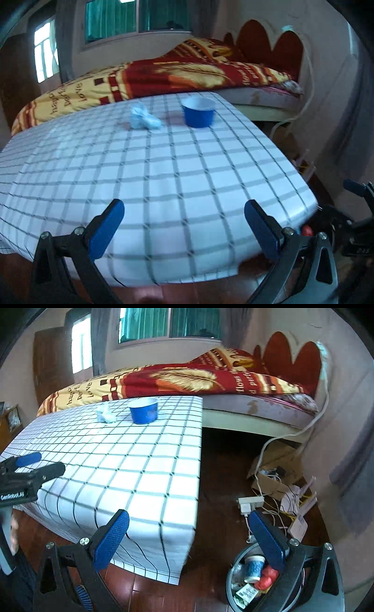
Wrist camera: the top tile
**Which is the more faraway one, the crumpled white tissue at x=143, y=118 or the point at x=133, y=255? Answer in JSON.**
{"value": "crumpled white tissue at x=143, y=118"}

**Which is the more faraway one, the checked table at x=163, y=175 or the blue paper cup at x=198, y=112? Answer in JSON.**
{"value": "blue paper cup"}

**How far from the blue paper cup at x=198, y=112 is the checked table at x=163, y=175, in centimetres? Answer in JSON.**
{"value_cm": 14.8}

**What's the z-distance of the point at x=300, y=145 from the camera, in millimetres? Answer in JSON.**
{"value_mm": 786}

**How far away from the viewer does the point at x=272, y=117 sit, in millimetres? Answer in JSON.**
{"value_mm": 746}

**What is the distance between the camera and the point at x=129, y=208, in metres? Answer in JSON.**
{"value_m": 0.167}

